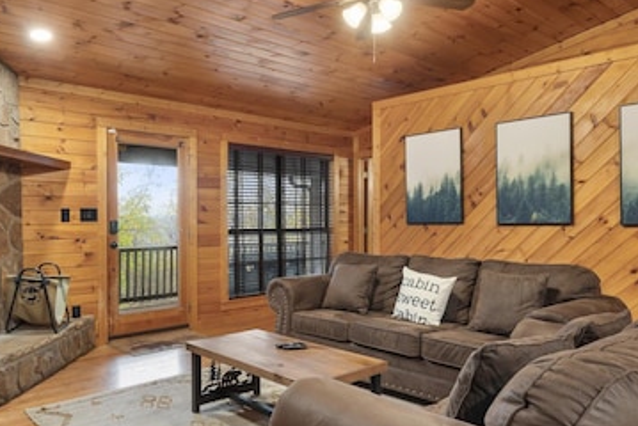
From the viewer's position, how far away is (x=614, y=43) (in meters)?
5.08

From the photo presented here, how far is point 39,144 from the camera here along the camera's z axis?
435 cm

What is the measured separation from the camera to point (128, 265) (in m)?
6.97

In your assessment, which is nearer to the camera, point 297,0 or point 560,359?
point 560,359

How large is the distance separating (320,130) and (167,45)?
2999 mm

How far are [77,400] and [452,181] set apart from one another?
3481 mm

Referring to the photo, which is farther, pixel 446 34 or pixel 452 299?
pixel 446 34

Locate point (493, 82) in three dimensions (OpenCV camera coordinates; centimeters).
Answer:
(142, -109, 452)

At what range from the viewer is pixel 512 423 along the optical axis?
1.06m

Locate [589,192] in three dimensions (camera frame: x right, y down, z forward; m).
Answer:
(1.97, -0.15, 4.08)

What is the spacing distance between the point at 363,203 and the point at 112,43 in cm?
412

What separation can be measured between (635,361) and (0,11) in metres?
3.88

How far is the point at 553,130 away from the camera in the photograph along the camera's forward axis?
166 inches

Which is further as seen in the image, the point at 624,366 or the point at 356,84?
the point at 356,84

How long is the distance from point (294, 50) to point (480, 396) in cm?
383

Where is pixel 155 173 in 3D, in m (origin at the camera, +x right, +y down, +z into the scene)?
(-2.42, -0.58, 7.27)

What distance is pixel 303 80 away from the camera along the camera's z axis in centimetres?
528

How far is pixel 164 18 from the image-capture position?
12.2 ft

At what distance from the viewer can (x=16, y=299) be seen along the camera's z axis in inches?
149

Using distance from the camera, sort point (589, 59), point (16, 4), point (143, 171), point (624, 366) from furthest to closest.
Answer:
point (143, 171) → point (589, 59) → point (16, 4) → point (624, 366)

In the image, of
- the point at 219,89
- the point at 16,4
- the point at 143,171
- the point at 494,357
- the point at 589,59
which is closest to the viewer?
the point at 494,357

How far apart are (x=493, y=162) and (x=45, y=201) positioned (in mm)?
3907

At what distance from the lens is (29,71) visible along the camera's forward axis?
4.21 metres
